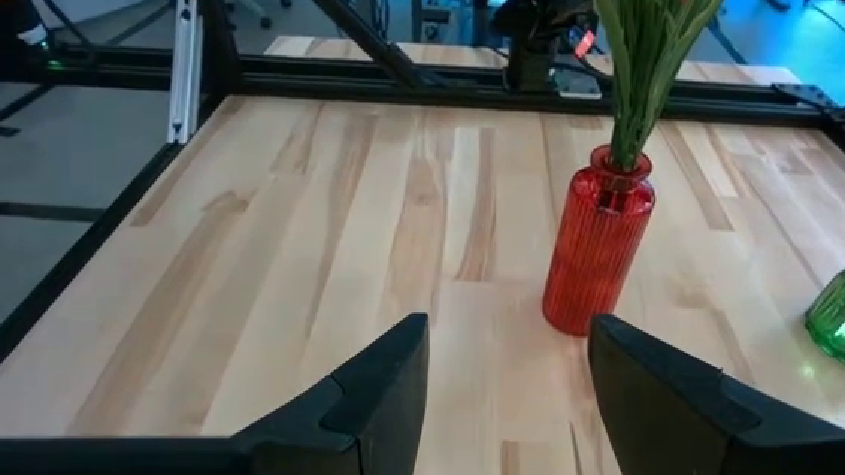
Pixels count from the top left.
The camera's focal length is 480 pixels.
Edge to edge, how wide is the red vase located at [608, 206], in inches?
It measures about 1.9 inches.
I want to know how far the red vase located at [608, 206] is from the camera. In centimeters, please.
27.7 centimeters, roughly.
